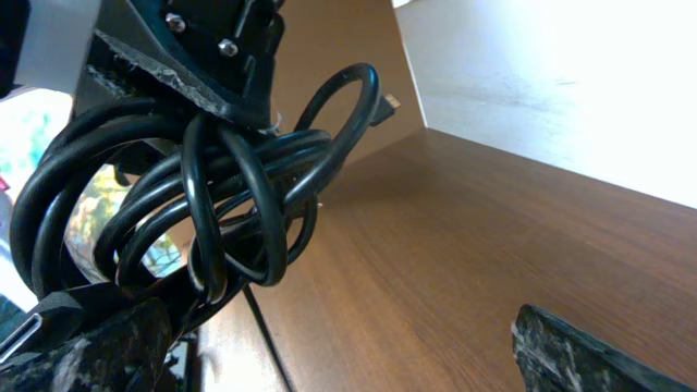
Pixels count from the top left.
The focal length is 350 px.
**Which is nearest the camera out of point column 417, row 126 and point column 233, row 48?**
point column 233, row 48

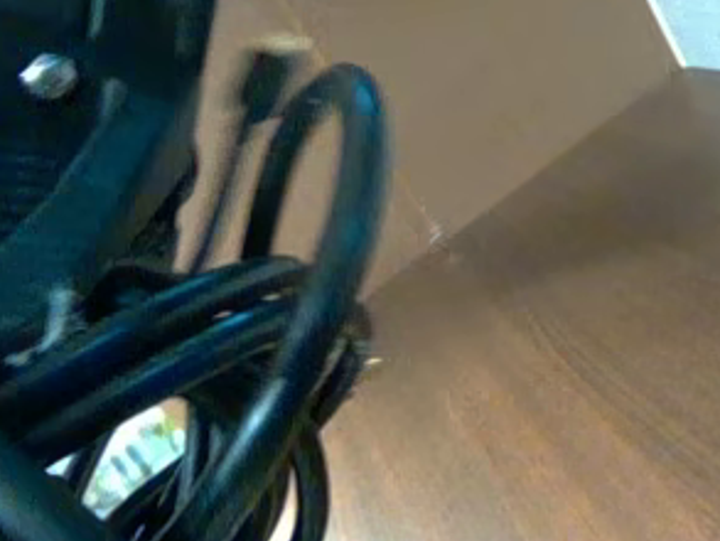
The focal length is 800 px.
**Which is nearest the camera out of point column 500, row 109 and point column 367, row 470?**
point column 367, row 470

